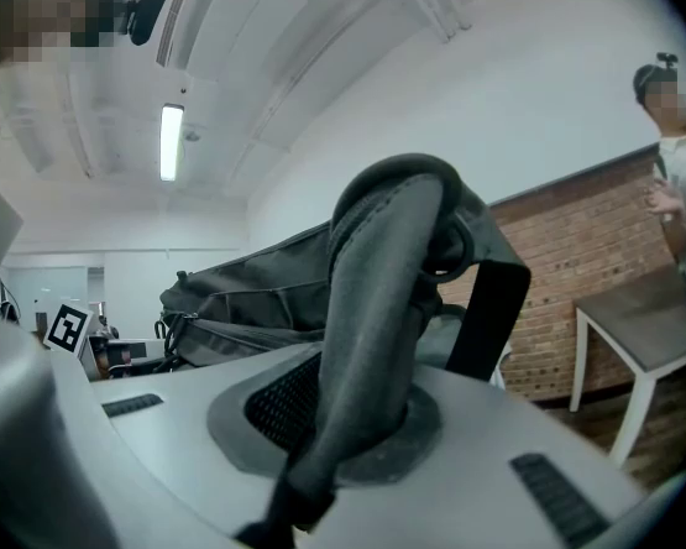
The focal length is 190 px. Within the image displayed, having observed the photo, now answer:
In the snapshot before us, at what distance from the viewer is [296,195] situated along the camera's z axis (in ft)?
6.62

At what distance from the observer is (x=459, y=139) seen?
88.3cm

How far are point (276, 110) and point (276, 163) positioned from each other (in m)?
0.85

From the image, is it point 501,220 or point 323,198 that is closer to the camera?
point 501,220

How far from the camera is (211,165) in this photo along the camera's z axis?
196.6 centimetres

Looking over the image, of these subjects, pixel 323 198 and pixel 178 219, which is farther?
pixel 178 219

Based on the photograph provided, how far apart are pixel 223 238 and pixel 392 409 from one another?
3.43m

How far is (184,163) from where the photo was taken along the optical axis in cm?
175.8

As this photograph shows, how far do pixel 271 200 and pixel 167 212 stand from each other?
1.76m

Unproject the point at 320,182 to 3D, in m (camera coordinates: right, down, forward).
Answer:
(-0.217, -0.925, 1.725)

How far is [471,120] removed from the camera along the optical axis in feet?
2.62

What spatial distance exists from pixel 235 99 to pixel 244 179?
1.36 meters

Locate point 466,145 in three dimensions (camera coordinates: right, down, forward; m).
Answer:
(0.766, -0.759, 0.867)

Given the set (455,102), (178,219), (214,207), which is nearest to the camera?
(455,102)

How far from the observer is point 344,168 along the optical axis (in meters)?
1.50

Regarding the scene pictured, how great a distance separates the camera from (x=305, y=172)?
1846 millimetres

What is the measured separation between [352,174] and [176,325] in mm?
1596

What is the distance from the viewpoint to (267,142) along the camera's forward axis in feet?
6.08

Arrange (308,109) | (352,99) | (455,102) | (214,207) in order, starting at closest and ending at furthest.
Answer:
(455,102), (352,99), (308,109), (214,207)

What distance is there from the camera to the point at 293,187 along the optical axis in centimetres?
202.5

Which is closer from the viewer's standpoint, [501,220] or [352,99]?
[501,220]

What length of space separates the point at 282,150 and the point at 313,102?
0.77 meters

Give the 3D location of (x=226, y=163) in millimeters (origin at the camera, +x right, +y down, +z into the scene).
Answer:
(-1599, -1513, 2028)
